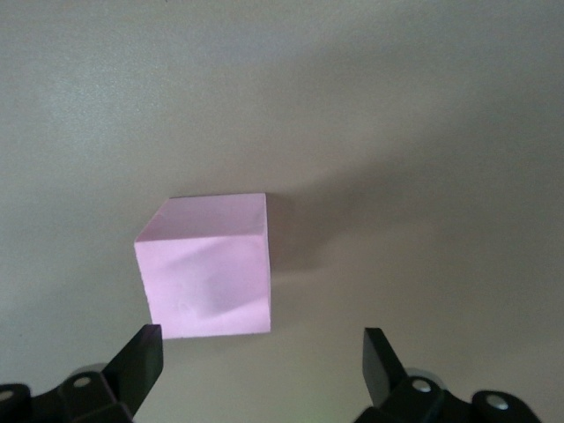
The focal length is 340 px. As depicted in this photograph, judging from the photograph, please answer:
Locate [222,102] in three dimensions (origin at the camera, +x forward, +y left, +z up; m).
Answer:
(0.193, 0.035, 0.064)

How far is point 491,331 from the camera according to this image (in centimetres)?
26.2

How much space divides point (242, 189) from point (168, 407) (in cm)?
20.6

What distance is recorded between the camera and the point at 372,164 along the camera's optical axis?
0.209 m

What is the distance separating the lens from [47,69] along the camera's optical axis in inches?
7.25

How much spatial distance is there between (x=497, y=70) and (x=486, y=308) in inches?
6.59

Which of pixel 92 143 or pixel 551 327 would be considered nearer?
pixel 92 143

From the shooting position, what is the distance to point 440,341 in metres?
0.265

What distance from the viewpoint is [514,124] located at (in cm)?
20.2

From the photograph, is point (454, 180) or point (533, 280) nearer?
point (454, 180)

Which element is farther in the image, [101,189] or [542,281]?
[542,281]

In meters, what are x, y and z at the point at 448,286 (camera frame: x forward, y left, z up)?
(0.245, -0.118, -0.052)

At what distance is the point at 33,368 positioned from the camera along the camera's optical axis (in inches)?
10.46

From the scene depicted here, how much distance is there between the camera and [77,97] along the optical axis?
0.190 meters

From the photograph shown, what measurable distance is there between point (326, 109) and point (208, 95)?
67mm

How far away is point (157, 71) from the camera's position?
186mm

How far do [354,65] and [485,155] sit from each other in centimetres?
9.9

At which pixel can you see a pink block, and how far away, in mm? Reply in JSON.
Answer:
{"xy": [205, 267], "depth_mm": 163}
